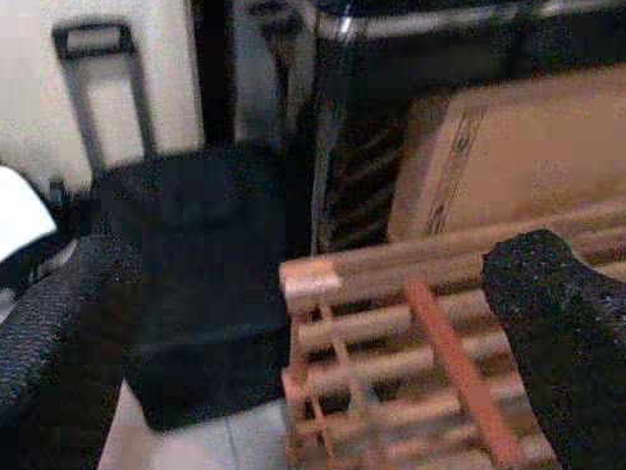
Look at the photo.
Query: does the spot at pixel (99, 328) sit closer to the lens than the spot at pixel (7, 4) does
(1) Yes
(2) No
Result: (1)
Query: From the camera's point of view, is the spot at pixel (48, 1) more than 60cm away?
(1) No
(2) Yes
Result: (2)
Query: Depth of the spot at pixel (296, 386) from the viewer?
(1) 90.9cm
(2) 55.3cm
(3) 149.3cm
(4) 245.3cm
Result: (2)
Query: Judging by depth only, is the spot at pixel (248, 106) nearer to the viewer than the spot at pixel (594, 332)?
(1) Yes
(2) No
Result: (2)
Query: Is the spot at pixel (571, 337) less than 5cm from the camera?
(1) Yes
(2) No
Result: (2)
